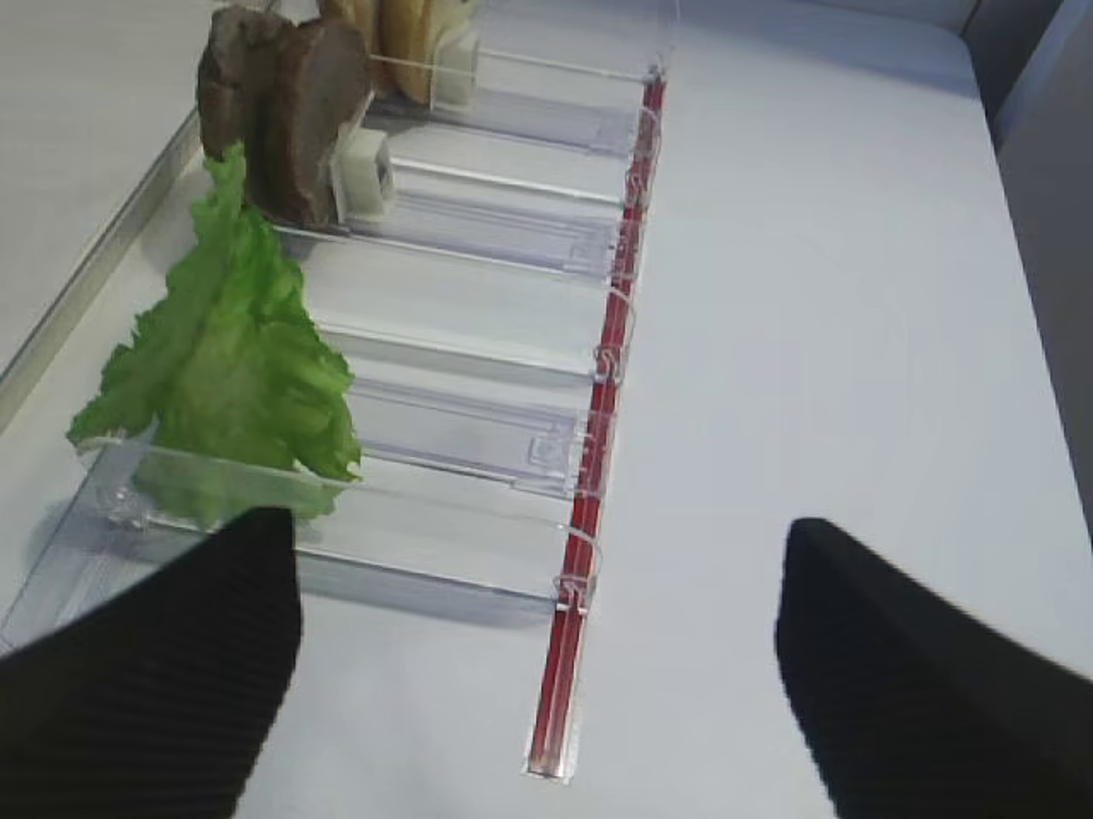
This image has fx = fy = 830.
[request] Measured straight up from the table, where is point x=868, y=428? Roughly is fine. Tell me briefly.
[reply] Measured up from the table, point x=868, y=428 is at 0 cm.
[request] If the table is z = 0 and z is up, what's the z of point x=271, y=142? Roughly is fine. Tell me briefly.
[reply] Relative to the table, the height of point x=271, y=142 is 7 cm.
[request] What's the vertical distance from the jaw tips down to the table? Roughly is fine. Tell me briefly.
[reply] The fingertips are 17 cm off the table.
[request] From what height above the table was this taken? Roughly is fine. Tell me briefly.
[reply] The camera is 29 cm above the table.
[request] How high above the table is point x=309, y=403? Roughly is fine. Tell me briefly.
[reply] Point x=309, y=403 is 6 cm above the table.
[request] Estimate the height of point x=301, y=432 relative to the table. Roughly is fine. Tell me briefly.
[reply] Relative to the table, the height of point x=301, y=432 is 5 cm.
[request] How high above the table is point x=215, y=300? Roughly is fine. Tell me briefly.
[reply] Point x=215, y=300 is 7 cm above the table.
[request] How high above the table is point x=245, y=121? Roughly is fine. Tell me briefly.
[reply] Relative to the table, the height of point x=245, y=121 is 7 cm.
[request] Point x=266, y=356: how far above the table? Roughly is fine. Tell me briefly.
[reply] Measured up from the table, point x=266, y=356 is at 7 cm.
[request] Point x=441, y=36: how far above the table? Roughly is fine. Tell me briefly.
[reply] Point x=441, y=36 is 5 cm above the table.
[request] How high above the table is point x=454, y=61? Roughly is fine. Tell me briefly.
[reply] Point x=454, y=61 is 4 cm above the table.
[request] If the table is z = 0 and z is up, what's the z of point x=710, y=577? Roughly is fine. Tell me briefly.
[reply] Relative to the table, the height of point x=710, y=577 is 0 cm.
